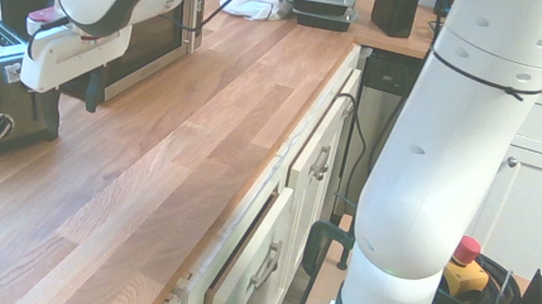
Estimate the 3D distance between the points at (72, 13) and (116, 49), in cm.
24.8
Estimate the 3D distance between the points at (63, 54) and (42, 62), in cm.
4.1
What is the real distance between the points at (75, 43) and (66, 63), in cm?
3.1
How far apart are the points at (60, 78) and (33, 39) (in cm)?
8.0
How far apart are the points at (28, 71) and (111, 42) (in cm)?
15.1
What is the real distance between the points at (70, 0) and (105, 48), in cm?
22.5
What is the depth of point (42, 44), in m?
0.656
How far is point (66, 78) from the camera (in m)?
0.717
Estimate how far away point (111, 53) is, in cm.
79.6
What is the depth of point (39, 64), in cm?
65.8
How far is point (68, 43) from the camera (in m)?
0.686
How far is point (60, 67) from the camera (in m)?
0.692
